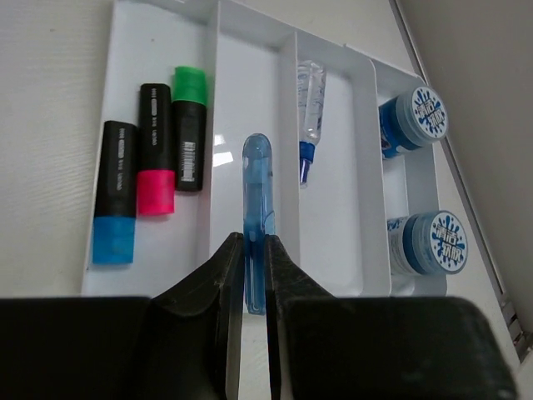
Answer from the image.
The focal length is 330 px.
Knock the small translucent blue highlighter at <256, 150> into the pink highlighter at <156, 174>: which way does the pink highlighter at <156, 174> go on camera, right or left?

left

If the gripper were lined up over the pink highlighter at <156, 174> but meant to reach the small translucent blue highlighter at <256, 150>, which way should it shift in the image, right or left?

right

